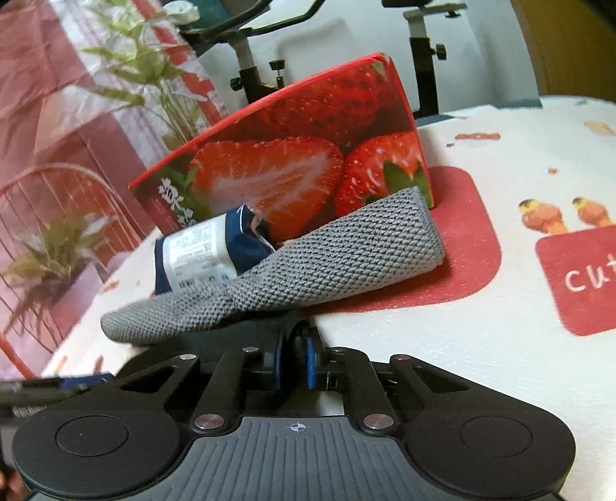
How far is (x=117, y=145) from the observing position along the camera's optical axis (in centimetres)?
53.4

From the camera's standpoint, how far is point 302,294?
177mm

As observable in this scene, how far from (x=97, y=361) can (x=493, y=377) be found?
15.70 inches

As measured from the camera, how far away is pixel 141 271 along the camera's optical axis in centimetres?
44.7

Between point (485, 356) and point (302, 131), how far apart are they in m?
0.190

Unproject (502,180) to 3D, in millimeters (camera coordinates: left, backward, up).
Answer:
(-182, -193, 78)

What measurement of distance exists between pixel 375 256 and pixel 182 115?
77.9cm

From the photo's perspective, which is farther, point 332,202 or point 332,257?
point 332,202

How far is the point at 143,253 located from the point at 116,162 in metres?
0.238

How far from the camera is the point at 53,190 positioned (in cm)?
40.7

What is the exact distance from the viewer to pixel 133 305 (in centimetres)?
23.8

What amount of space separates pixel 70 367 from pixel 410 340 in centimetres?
45.3

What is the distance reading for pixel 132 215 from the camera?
57.9 cm

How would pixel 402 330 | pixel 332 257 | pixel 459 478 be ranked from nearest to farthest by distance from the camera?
pixel 459 478 → pixel 402 330 → pixel 332 257

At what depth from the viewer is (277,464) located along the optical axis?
45 millimetres

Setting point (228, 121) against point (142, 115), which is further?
point (142, 115)

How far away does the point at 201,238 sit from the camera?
0.258 meters

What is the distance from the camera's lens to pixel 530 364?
93 millimetres

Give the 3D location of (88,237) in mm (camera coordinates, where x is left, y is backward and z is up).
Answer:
(424, -480, 65)

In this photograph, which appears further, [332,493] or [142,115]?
[142,115]

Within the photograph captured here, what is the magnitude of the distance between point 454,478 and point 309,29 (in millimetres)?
1292

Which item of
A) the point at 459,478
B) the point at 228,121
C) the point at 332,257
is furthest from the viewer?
the point at 228,121

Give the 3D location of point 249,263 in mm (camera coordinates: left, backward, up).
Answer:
(38, -244, 5)
